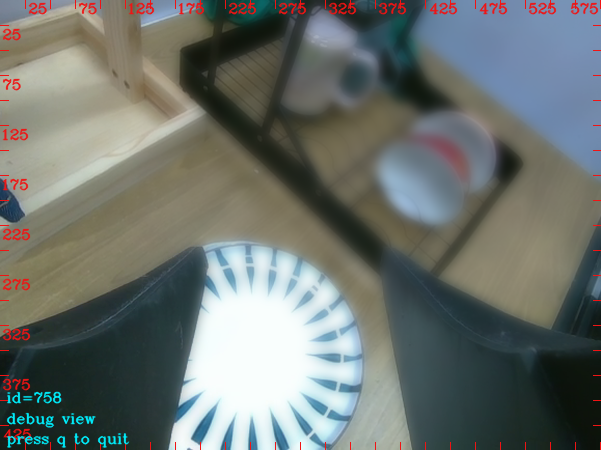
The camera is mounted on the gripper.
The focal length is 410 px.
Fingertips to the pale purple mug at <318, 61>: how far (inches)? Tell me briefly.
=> roughly 15.4 in
